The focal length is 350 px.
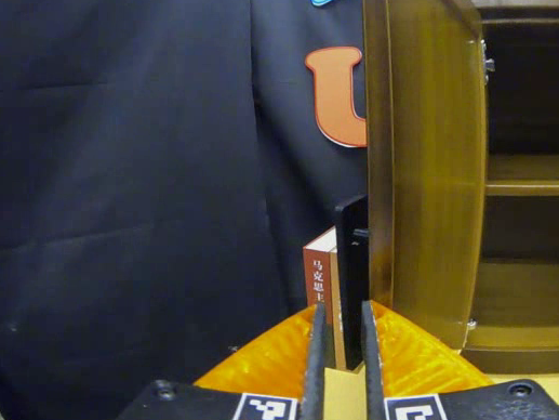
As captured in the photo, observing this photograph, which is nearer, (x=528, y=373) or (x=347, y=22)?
(x=528, y=373)

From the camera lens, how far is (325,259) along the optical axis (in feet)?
1.459

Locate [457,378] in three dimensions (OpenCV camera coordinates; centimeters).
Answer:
(4.4, 5.5, 7.5)

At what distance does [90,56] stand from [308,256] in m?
0.603

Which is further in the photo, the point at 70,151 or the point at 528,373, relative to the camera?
the point at 70,151

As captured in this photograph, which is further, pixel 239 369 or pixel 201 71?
pixel 201 71

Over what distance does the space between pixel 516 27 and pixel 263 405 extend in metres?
0.416

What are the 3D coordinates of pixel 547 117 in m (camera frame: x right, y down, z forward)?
(0.493, -0.180, 0.477)

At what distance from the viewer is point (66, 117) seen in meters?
0.581

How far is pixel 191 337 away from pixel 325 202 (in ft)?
1.888

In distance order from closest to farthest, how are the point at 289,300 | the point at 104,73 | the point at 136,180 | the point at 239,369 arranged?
1. the point at 239,369
2. the point at 104,73
3. the point at 136,180
4. the point at 289,300

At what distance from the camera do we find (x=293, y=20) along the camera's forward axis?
0.775 m

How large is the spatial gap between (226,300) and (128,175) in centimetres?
47.1

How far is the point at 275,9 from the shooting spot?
2.532ft

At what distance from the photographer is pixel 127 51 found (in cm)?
61.7

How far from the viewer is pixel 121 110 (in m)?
0.656

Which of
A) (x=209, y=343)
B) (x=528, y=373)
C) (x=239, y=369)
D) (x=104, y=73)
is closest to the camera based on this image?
(x=239, y=369)

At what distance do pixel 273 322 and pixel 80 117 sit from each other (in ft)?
2.831

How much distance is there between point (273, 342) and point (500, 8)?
14.73 inches

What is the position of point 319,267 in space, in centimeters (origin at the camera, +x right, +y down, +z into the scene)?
(5.1, 8.9, 45.8)

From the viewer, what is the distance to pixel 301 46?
2.609ft

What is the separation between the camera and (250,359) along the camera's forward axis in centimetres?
9.8

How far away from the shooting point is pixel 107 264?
28.34 inches
